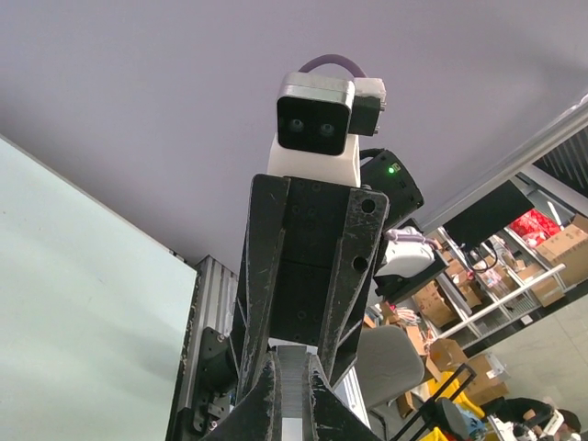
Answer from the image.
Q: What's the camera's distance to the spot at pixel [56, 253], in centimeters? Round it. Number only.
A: 48
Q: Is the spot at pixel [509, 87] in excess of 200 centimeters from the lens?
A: no
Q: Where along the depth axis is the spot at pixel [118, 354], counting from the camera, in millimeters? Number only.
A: 474
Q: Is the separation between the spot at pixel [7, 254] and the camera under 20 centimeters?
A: no
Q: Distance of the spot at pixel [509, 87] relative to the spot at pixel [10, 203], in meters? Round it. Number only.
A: 0.87
